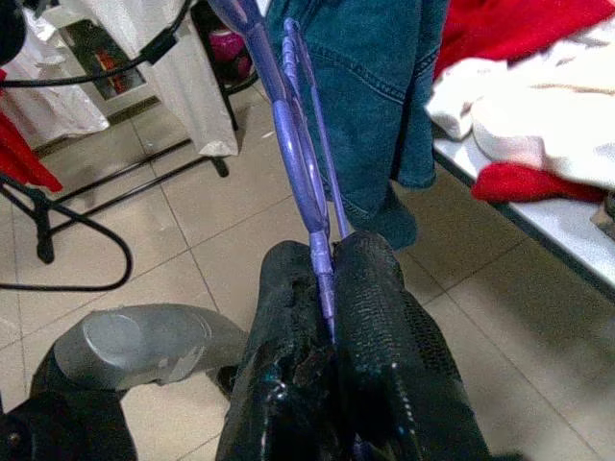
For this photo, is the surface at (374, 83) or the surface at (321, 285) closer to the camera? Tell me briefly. The surface at (321, 285), I think.
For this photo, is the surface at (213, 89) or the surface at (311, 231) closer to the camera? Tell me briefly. The surface at (311, 231), I think.
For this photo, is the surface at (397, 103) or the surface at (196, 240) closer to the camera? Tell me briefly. The surface at (397, 103), I think.
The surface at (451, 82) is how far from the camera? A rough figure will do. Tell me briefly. It's about 37 cm away.
